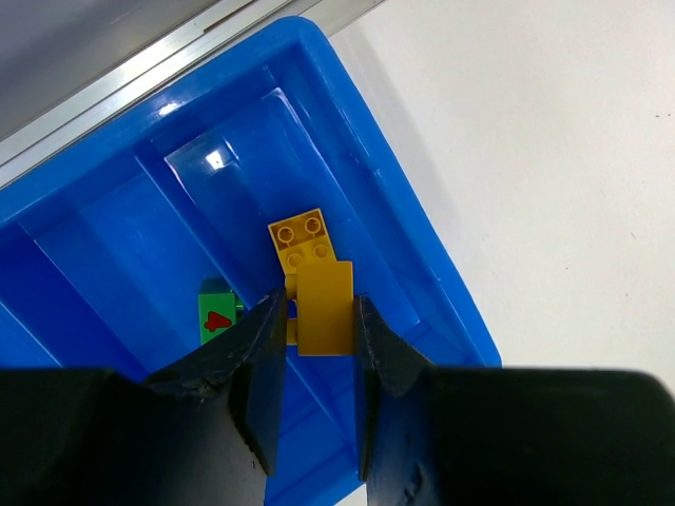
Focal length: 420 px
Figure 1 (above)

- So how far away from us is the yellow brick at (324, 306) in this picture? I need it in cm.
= 14
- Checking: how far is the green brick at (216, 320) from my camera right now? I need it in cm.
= 22
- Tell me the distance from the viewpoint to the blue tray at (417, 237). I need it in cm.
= 19
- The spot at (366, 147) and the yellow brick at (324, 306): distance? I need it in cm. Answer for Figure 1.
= 7
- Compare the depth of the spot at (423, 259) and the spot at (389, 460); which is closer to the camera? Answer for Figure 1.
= spot at (389, 460)
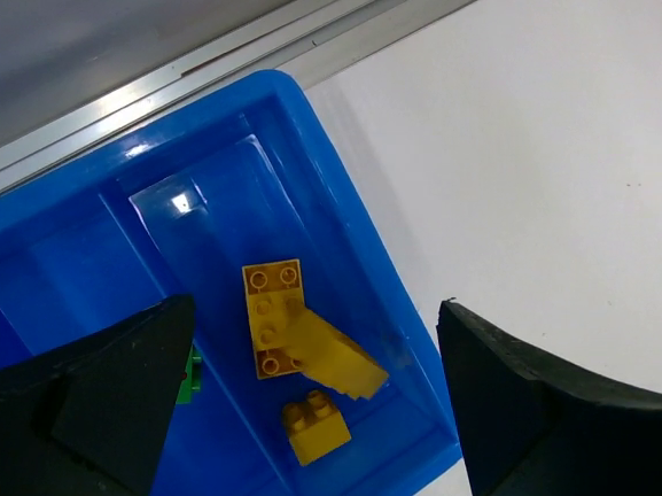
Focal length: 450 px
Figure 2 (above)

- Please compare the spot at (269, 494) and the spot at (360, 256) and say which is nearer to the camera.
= spot at (360, 256)
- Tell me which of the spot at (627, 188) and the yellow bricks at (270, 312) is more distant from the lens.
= spot at (627, 188)
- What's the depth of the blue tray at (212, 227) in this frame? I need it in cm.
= 25
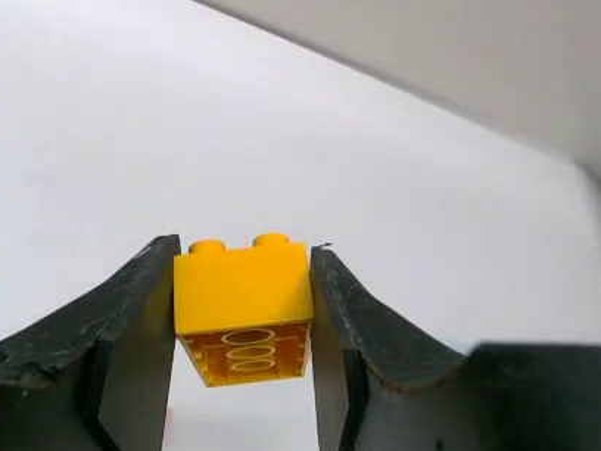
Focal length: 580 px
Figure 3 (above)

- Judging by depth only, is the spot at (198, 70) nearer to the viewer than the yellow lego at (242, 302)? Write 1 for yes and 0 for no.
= 0
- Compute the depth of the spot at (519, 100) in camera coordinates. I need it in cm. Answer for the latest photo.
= 80
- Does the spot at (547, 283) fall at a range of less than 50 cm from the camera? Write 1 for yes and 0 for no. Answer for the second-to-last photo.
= 1
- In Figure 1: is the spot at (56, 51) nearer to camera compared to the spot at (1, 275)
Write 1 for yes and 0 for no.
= 0
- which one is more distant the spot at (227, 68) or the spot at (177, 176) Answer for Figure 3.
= spot at (227, 68)
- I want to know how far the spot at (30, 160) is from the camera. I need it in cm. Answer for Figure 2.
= 24
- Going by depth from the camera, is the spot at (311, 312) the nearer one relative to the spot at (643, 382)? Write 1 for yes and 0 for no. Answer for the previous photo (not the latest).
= 1
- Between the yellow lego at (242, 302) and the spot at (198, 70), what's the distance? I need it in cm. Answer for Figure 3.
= 52
